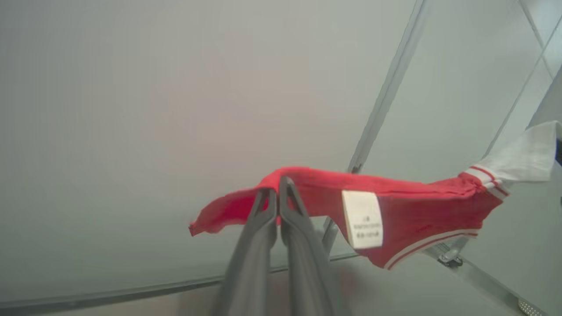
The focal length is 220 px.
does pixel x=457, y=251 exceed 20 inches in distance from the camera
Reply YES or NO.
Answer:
YES
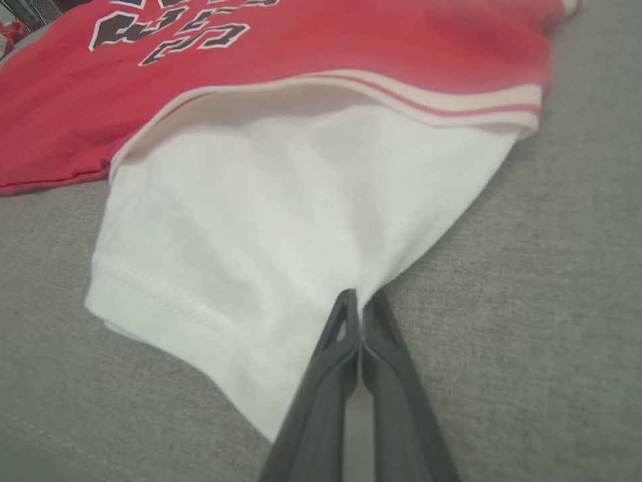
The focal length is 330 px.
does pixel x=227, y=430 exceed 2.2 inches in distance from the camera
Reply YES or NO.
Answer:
YES
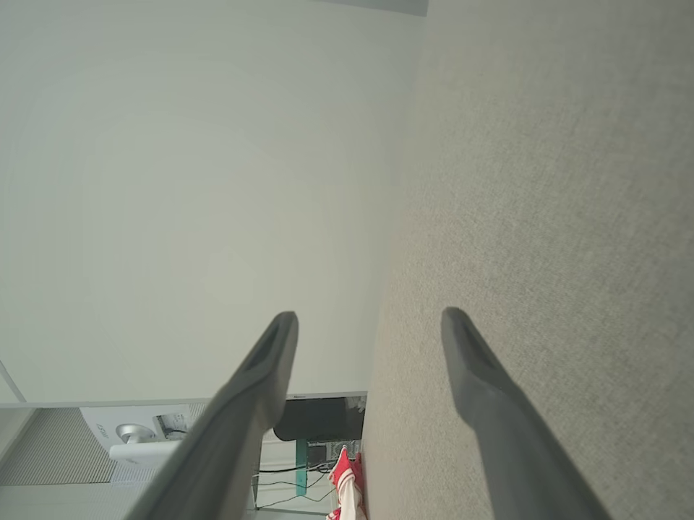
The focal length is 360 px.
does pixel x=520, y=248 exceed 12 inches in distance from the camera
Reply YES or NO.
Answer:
NO
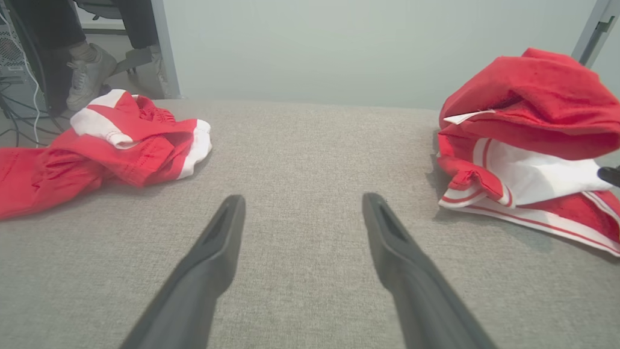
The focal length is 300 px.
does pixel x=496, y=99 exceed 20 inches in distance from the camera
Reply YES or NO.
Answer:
NO
